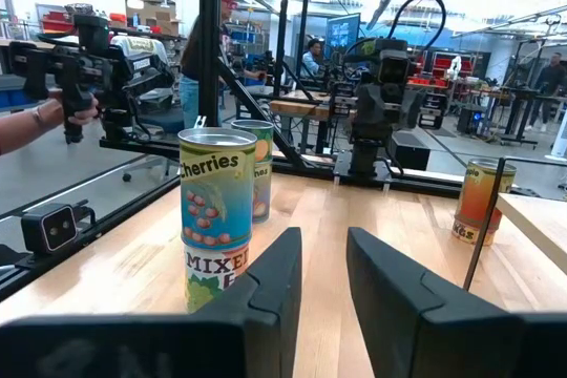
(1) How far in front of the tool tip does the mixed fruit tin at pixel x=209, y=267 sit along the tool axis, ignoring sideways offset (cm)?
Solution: Approx. 17.0 centimeters
